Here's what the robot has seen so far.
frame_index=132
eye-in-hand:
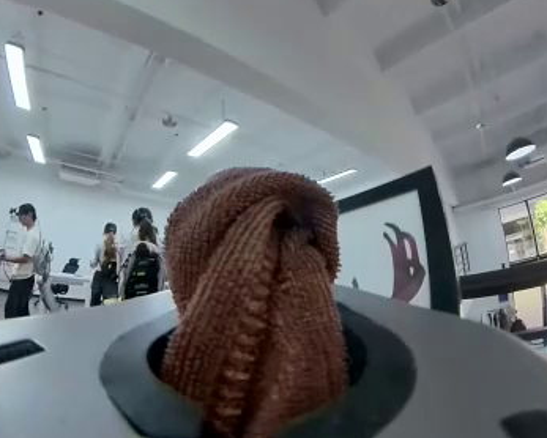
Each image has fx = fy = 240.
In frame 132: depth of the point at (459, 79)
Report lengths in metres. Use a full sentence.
Seen from the camera, the point at (459, 79) lies at a depth of 3.1 m.

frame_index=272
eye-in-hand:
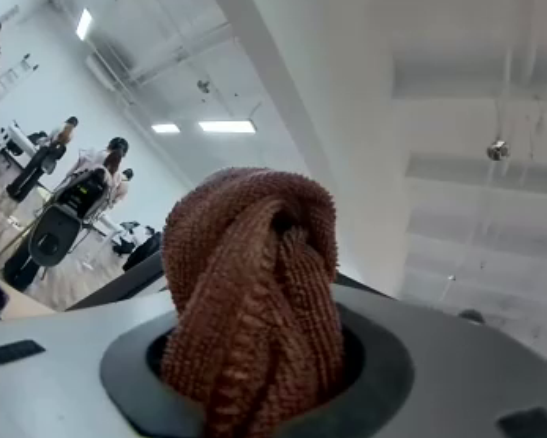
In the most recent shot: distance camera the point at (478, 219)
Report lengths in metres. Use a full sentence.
The camera is separated from the point at (478, 219) by 3.2 m.

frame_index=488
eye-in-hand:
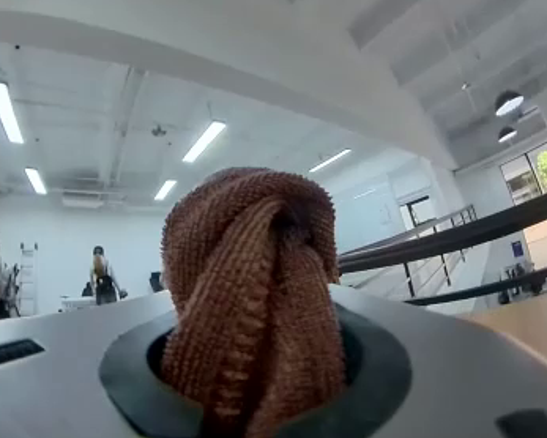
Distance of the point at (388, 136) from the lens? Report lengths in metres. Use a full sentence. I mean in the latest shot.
Along the camera's viewing axis, the point at (388, 136) is 2.8 m out.

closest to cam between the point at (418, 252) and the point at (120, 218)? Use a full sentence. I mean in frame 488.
Comparing the point at (418, 252) with the point at (120, 218), the nearer to the camera is the point at (418, 252).

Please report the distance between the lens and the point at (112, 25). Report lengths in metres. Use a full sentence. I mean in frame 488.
Measured from the camera, the point at (112, 25) is 0.8 m away.

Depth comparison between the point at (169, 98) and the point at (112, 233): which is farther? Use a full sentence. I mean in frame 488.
Of the point at (169, 98) and the point at (112, 233), the more remote from the camera is the point at (112, 233).

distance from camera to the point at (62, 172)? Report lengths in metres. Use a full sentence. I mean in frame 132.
From where the picture was taken, the point at (62, 172) is about 4.5 m away.

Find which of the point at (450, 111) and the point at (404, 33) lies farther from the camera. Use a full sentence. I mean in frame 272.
From the camera's viewpoint, the farther of the point at (450, 111) and the point at (404, 33) is the point at (450, 111).

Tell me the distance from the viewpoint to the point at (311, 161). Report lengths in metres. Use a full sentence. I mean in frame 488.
The depth at the point at (311, 161) is 6.4 m.

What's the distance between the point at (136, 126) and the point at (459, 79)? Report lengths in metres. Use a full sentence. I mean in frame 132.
Between the point at (136, 126) and the point at (459, 79), the distance is 6.1 m.

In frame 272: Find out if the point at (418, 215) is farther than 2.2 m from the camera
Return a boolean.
true

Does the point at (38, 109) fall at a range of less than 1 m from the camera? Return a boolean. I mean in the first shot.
false

